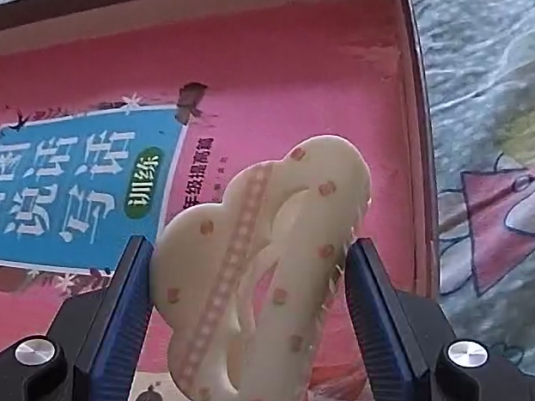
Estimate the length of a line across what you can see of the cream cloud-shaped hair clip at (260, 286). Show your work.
Real size ≈ 3.9 cm
Edge pixels: (154, 251), (325, 308)
Size in the image = √((325 − 154)² + (308 − 251)²) = 180 px
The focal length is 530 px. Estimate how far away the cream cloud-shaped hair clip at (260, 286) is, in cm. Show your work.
Depth = focal length × real size / size in the image = 530 × 3.9 / 180 = 11.5 cm
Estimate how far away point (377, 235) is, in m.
0.177
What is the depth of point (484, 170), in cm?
17.7
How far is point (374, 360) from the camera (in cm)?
8.8
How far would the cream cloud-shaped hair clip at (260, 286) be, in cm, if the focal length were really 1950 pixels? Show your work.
Depth = focal length × real size / size in the image = 1950 × 3.9 / 180 = 42.2 cm
